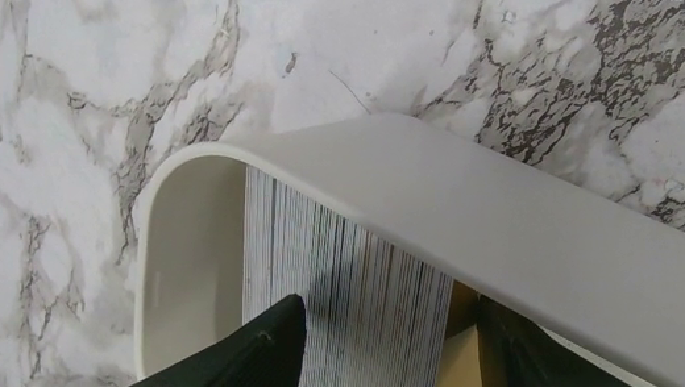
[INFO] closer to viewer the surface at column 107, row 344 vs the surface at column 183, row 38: surface at column 183, row 38
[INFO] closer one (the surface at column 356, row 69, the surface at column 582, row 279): surface at column 582, row 279
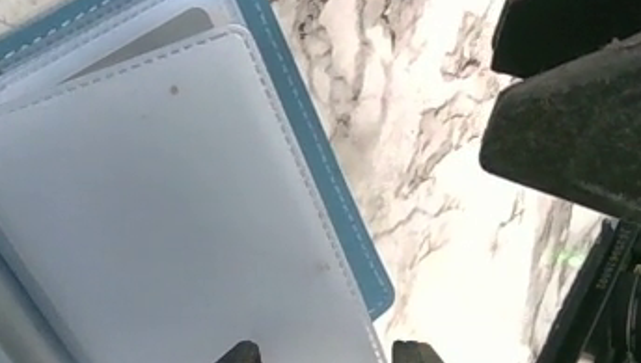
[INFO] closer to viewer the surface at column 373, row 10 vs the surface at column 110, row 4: surface at column 110, row 4
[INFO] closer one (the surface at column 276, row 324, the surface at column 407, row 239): surface at column 276, row 324
